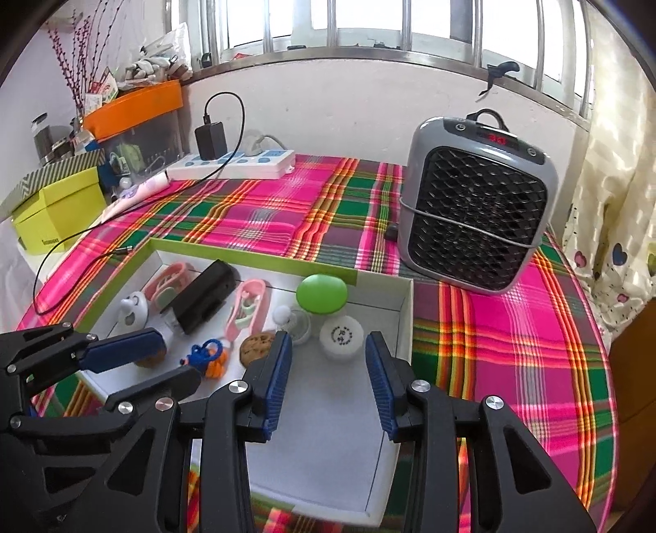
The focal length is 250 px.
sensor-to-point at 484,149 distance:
120 mm
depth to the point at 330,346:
146 mm
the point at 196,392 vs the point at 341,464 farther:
the point at 196,392
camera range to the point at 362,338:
148 mm
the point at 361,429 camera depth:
124 mm
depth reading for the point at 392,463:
89 mm
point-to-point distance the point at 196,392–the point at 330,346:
95 mm
